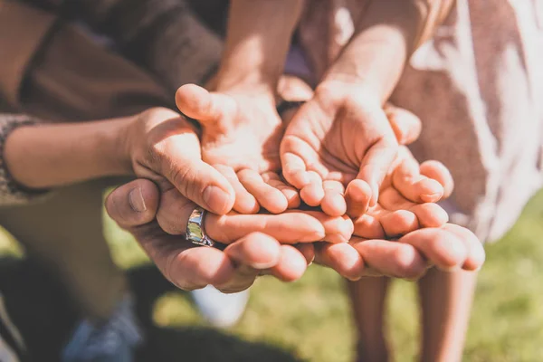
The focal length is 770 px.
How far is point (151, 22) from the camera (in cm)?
60.1
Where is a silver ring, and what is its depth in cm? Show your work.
Location: (197, 228)
Edge pixels: (195, 207), (201, 245)
Size in the image = √((201 − 195)² + (245 − 207)²) = 38 px
Real size ≈ 2.1 cm
Distance = focal length × real size ÷ size in the image = 770 × 2.1 ÷ 38 = 42.6 cm
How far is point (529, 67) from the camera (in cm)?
49.2
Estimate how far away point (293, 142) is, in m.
0.47
